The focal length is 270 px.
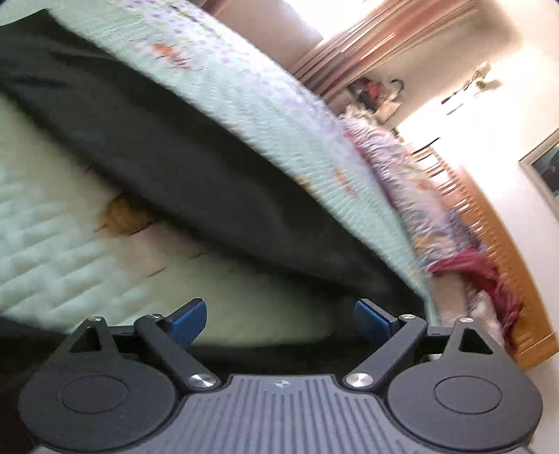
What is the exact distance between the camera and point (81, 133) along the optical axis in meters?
0.18

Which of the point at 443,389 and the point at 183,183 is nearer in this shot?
the point at 443,389

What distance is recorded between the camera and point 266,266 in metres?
0.27

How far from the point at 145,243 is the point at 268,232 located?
0.508ft

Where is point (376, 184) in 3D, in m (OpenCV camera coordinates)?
(0.446, -0.198, 1.177)

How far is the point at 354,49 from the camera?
1.94 metres

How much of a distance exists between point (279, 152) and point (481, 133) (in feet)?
6.31

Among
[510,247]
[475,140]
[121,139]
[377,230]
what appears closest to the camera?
[121,139]

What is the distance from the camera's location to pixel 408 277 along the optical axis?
0.73 metres

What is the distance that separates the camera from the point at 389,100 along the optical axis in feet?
7.15

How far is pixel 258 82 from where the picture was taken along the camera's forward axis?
728mm

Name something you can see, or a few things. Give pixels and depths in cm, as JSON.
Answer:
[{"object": "black garment", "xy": [192, 171], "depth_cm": 27.6}]

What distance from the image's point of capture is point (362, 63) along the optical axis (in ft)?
6.64

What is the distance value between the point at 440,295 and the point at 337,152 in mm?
659

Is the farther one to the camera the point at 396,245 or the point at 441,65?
the point at 441,65

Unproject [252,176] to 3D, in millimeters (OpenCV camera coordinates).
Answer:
(-37, -70, 361)

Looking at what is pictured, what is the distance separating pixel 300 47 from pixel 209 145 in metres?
2.20

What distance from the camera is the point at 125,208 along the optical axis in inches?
7.54
